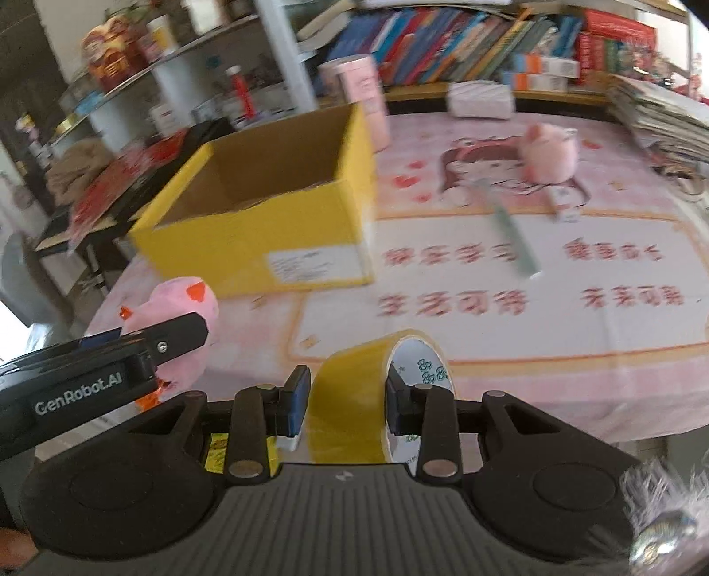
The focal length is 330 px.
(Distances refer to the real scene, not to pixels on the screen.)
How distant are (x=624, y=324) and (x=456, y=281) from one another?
6.86 inches

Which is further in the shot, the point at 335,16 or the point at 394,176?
the point at 335,16

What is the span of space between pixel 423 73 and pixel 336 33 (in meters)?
0.211

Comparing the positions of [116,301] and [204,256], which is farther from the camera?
[116,301]

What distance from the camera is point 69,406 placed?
80 mm

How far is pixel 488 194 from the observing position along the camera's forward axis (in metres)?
0.369

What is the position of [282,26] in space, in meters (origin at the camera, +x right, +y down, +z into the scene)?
(-0.121, -0.548, 0.505)

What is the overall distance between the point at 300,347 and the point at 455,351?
13.7 cm

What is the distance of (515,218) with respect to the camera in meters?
0.335

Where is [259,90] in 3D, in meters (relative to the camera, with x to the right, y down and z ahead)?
(-0.233, -0.575, 0.786)

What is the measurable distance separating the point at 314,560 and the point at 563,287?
12.35 inches

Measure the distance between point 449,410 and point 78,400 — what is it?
121 mm

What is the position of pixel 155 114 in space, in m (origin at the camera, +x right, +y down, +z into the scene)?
(-0.591, -0.571, 0.816)

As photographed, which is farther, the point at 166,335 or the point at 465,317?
the point at 465,317

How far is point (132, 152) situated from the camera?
0.794m

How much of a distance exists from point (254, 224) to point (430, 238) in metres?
0.186

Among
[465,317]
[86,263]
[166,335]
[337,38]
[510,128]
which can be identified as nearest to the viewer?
[166,335]

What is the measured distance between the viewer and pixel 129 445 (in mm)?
55

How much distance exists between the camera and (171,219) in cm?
35.8

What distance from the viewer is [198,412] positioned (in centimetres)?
7.7

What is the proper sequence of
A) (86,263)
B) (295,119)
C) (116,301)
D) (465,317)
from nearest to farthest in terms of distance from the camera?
(465,317) → (295,119) → (116,301) → (86,263)

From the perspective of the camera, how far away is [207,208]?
0.437 m

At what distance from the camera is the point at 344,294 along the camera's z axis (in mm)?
325
